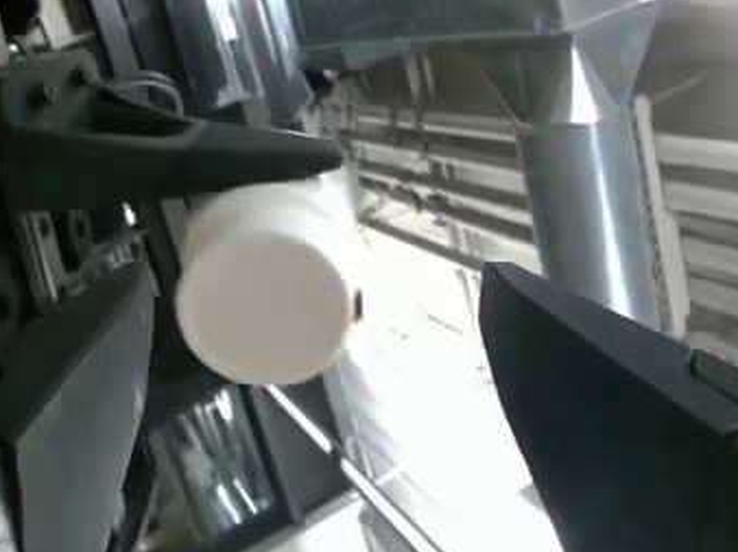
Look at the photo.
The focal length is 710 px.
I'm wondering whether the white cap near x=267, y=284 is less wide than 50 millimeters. yes
